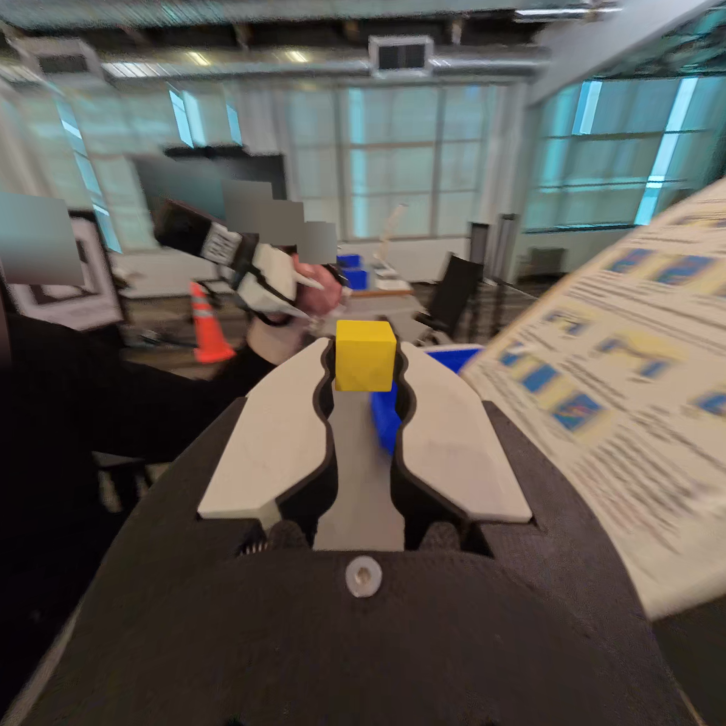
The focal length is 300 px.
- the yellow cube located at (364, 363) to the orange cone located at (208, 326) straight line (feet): 10.2
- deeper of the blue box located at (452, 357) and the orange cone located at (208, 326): orange cone
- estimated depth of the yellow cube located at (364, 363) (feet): 0.4
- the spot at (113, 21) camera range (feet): 8.4
